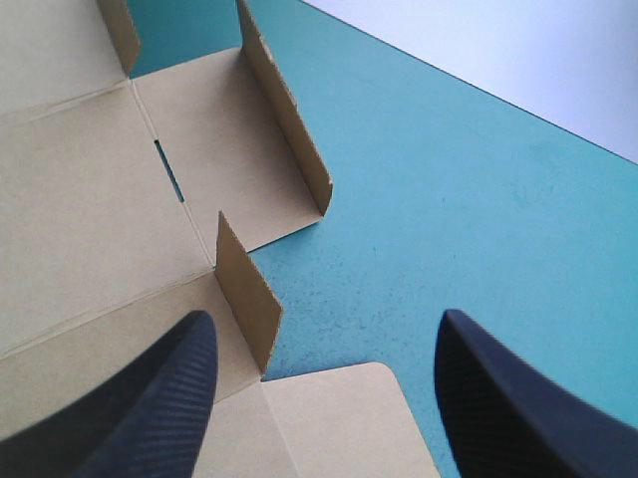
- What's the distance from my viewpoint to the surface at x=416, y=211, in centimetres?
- Approx. 45.8 centimetres
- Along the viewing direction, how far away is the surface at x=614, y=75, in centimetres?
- Approx. 57.8 centimetres
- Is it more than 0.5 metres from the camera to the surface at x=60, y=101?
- No
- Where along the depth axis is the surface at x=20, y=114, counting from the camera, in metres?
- Approx. 0.404 metres
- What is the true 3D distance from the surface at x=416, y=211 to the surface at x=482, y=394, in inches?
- Approx. 14.7 inches
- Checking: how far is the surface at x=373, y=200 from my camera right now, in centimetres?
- Approx. 45.2 centimetres
